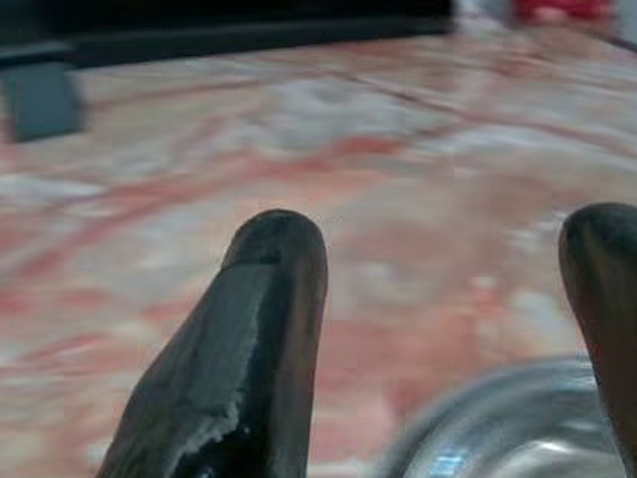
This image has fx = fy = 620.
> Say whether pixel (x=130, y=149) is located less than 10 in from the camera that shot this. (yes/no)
no
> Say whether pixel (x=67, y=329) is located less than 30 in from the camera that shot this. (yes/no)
yes
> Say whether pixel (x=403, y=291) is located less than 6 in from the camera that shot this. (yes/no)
no
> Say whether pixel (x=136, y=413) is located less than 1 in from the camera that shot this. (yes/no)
no
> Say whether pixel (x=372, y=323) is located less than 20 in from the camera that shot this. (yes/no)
yes
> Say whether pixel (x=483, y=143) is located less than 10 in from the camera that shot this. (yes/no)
no
